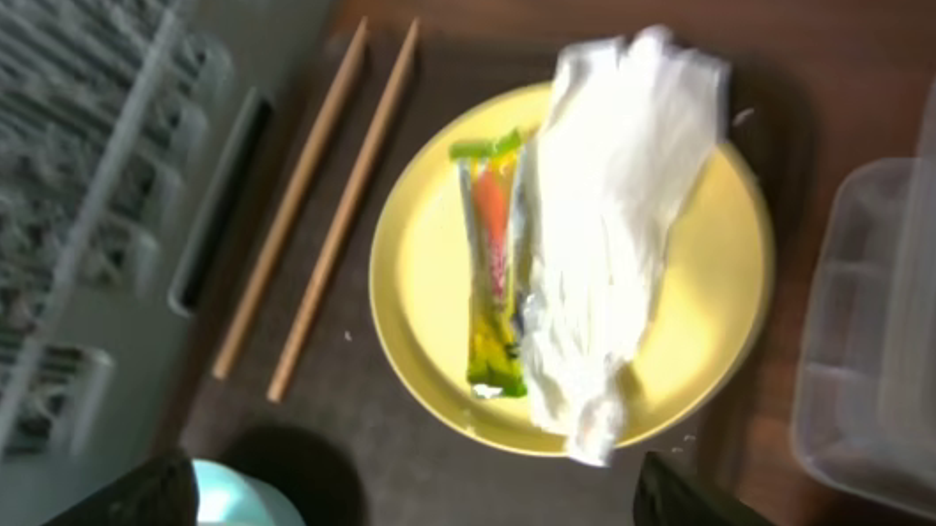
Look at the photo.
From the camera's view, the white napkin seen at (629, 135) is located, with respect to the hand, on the right.
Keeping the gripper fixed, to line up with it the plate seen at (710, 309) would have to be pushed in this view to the left.
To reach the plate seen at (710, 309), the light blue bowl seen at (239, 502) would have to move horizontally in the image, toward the right.
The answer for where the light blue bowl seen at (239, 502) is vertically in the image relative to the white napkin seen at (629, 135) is down.
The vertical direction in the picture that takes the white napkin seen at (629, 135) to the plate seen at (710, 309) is down.
